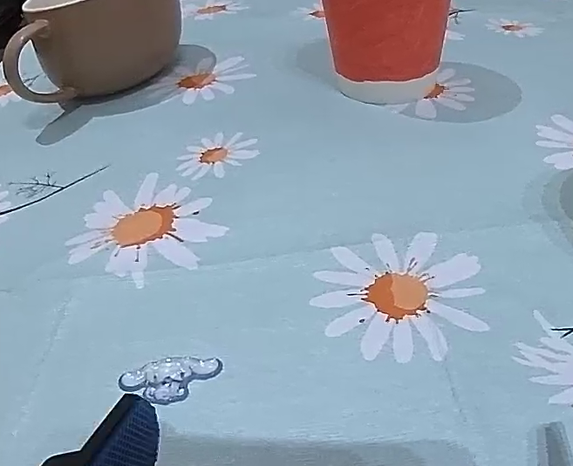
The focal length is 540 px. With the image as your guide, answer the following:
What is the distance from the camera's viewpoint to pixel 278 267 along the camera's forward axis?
0.183m

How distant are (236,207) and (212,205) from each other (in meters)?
0.010

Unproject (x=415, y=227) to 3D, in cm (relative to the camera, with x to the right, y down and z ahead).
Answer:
(4.6, -0.2, 18.9)

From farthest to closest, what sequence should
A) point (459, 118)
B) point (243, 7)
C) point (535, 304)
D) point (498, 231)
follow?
point (243, 7), point (459, 118), point (498, 231), point (535, 304)

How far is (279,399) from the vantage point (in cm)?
14.3

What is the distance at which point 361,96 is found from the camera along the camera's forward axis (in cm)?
26.5

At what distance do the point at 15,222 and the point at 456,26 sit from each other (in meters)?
0.304

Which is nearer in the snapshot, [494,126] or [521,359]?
[521,359]

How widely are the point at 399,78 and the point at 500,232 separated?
0.107 metres

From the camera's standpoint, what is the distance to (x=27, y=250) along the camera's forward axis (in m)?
0.209

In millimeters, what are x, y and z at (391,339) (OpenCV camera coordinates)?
(30, 31, 153)

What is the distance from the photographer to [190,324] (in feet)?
0.550

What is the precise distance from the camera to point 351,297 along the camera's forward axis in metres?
0.168

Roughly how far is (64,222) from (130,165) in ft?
0.144

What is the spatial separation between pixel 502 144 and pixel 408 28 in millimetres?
70

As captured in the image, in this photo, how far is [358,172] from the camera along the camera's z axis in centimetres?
21.9

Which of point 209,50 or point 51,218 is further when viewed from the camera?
point 209,50

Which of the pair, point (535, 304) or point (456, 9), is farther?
point (456, 9)

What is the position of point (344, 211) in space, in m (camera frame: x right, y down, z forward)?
(0.022, -0.008, 0.201)

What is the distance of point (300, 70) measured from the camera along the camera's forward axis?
306 millimetres

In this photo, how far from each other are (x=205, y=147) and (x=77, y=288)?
0.314ft

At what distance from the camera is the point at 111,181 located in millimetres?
240

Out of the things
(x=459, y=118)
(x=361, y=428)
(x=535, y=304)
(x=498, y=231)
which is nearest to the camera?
(x=361, y=428)
